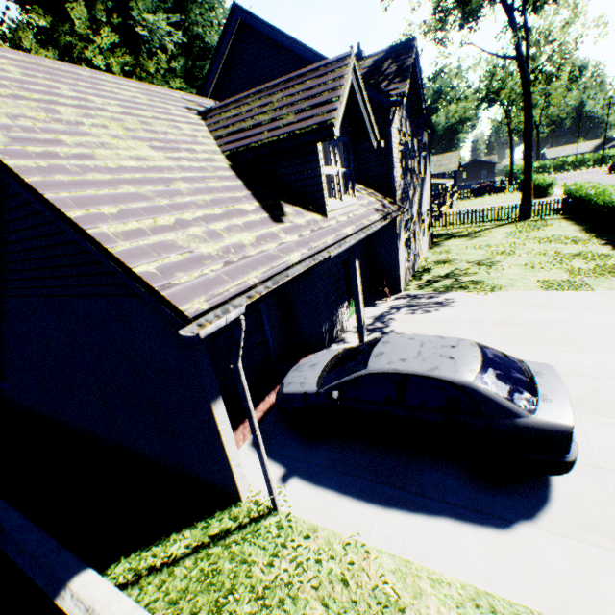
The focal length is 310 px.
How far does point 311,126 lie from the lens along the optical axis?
584 cm

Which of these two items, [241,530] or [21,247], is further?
[21,247]

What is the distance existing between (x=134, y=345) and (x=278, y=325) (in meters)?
4.95

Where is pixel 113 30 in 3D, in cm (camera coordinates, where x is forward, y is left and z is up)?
(2545, 1603, 2295)

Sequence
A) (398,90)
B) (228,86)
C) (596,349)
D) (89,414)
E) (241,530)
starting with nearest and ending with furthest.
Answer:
(241,530)
(89,414)
(596,349)
(398,90)
(228,86)

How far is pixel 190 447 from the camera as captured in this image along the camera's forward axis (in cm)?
503

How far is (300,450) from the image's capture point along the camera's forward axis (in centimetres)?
573

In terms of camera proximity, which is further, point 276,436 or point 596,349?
point 596,349

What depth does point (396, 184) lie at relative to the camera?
1172cm

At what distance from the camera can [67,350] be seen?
19.0ft

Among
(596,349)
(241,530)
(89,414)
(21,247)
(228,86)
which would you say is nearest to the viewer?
(241,530)

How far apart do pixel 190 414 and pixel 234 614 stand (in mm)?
2393

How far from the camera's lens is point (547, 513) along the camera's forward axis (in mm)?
4016

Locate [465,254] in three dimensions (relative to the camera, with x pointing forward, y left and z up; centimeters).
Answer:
(1706, -877, 296)

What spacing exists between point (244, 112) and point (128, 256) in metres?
5.77

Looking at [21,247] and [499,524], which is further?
[21,247]

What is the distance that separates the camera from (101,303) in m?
4.61

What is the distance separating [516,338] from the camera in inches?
318

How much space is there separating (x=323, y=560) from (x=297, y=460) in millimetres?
1682

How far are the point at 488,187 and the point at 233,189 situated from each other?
54.5m

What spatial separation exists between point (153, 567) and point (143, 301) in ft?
11.8

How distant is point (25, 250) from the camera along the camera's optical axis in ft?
16.6

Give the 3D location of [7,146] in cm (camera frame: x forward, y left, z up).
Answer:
(370, 361, 193)
